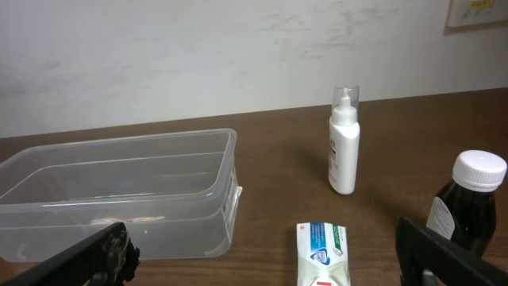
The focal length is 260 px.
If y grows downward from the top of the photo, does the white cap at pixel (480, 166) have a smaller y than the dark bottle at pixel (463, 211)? yes
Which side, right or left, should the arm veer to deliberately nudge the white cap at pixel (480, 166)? right
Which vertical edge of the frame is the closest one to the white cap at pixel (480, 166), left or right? right
